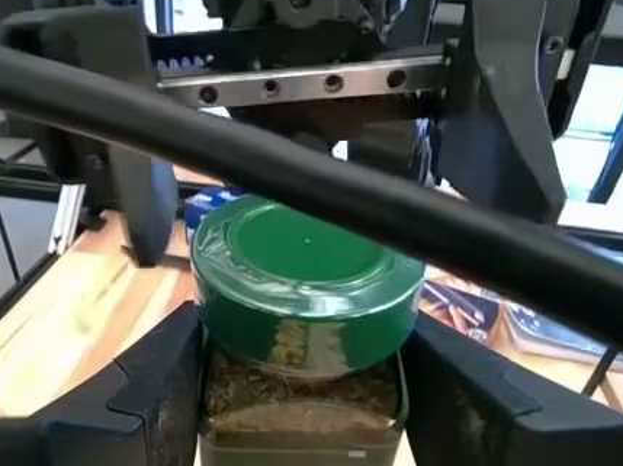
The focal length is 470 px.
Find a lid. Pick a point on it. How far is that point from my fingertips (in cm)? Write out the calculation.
Where the fingertips would meet: at (297, 322), depth ≈ 10.9 cm
Lid: at (307, 291), depth ≈ 7.7 cm
Ahead = object depth - fingertip depth = 7.7 - 10.9 = -3.2 cm
Right of the fingertips ≈ -0.2 cm
Down from the fingertips ≈ -1.0 cm
Total distance = sqrt(ahead^2 + right^2 + down^2) = sqrt((-3.2)^2 + (-0.2)^2 + (-1.0)^2) = 3.4 cm
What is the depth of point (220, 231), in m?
0.09
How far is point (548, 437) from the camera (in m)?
0.05
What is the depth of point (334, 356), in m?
0.08
